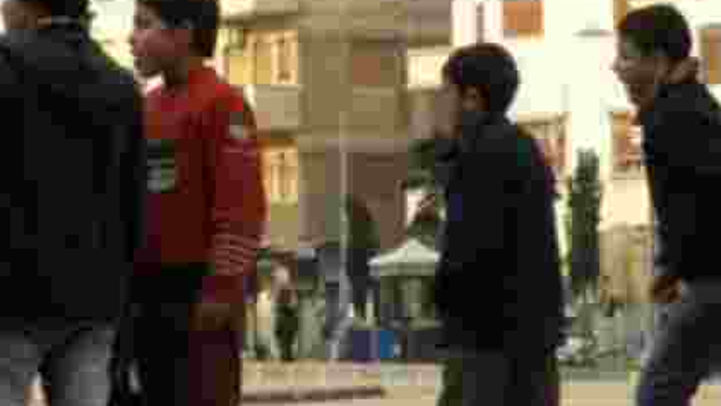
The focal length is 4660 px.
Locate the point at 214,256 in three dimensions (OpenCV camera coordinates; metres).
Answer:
(-0.43, 0.16, 13.62)

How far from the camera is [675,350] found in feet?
50.7

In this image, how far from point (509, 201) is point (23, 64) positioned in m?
2.18

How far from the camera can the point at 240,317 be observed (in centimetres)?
1382

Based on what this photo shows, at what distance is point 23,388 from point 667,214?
308 centimetres

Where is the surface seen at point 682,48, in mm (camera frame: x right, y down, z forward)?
(1077, -516, 15633)

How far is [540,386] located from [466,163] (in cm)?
75

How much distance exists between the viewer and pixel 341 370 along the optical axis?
71.4 meters

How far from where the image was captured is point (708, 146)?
15.5 metres

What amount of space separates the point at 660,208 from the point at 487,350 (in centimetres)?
108

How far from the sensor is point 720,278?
50.6ft

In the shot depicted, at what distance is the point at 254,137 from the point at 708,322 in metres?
2.23

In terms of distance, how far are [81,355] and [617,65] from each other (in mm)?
3076

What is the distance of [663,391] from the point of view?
15497 millimetres

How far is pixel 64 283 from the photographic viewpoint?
13153mm

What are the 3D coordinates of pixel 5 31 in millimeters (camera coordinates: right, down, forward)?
(-1028, -497, 13492)

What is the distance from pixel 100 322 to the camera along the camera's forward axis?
13.3 m

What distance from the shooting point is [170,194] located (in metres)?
13.8
